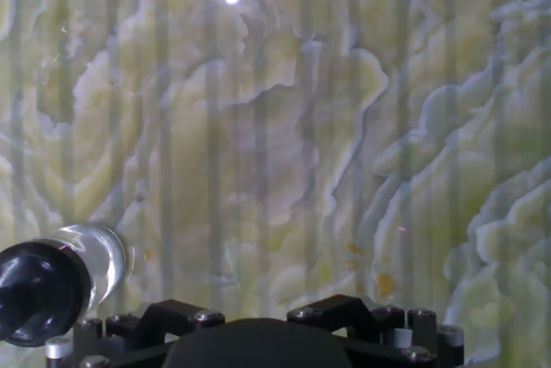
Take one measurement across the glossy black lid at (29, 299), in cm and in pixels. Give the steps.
Real size ~ 6.1 cm
Edge pixels: (22, 345), (39, 239)
Apparent size = sqrt((39 - 22)**2 + (345 - 239)**2) = 107 px
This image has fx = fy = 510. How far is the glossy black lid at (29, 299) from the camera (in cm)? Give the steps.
Distance = focal length * real size / apparent size = 510 * 6.1 / 107 = 29.1 cm
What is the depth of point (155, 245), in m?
0.42
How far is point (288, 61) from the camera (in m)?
0.43
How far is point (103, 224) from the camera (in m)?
0.42
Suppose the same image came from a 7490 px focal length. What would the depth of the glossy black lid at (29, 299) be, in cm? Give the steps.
Distance = focal length * real size / apparent size = 7490 * 6.1 / 107 = 427.0 cm
